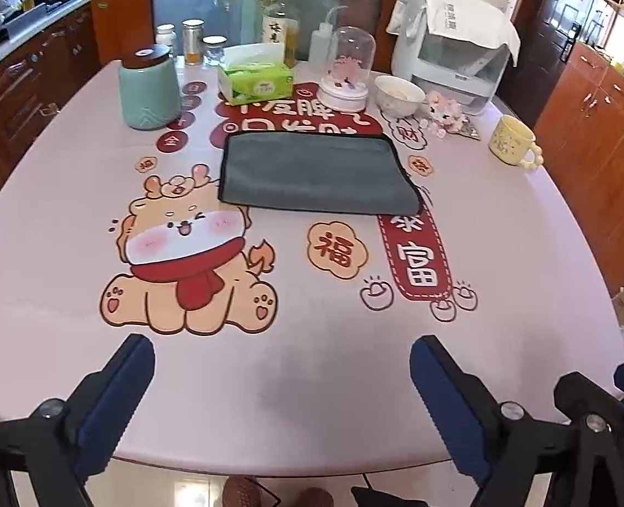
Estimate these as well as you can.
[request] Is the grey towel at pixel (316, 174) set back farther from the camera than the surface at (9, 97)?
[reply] no
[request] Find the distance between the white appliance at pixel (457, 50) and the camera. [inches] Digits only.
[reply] 24.7
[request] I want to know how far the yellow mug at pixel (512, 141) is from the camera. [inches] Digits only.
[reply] 24.2
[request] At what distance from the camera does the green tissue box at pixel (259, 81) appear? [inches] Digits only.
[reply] 23.0
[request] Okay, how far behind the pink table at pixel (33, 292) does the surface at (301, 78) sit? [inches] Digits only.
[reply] 15.7
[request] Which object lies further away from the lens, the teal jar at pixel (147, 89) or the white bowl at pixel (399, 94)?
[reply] white bowl
